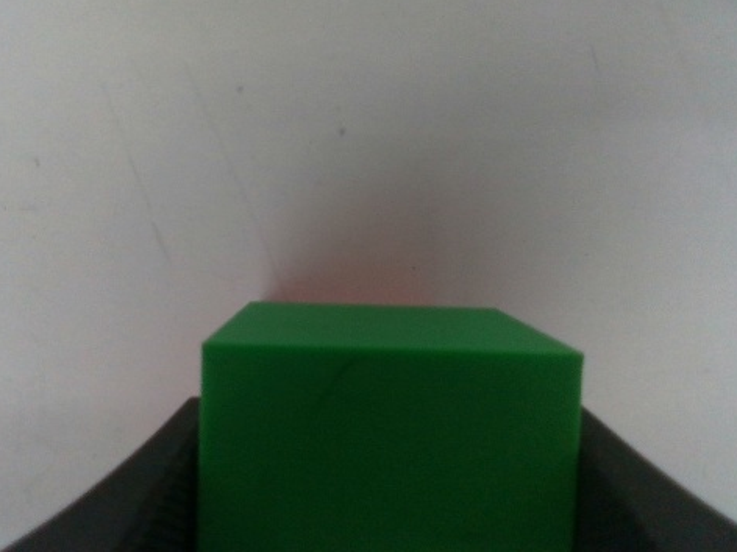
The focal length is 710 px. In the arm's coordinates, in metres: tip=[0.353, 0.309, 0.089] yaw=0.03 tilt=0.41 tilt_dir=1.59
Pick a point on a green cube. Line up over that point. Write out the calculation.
Green cube: pixel (388, 420)
Where the gripper would land: (373, 457)
Error right in the picture ≈ 0.001 m
Error up in the picture ≈ 0.009 m
Picture right, in the arm's axes = (cos(yaw), sin(yaw)) = (cos(0.03), sin(0.03)) = (1.000, 0.030)
Picture up, in the arm's axes = (-sin(yaw), cos(yaw)) = (-0.030, 1.000)
Move = error right × picture right + error up × picture up = 0.001 × (1.000, 0.030) + 0.009 × (-0.030, 1.000) = (0.001, 0.009) m
Target = tip + move = (0.353, 0.309) + (0.001, 0.009) = (0.354, 0.318) m
Distance to move = √(0.001² + 0.009²) = 0.009 m
Already lined up (within 0.02 m)? 0.009 < 0.02, so yes
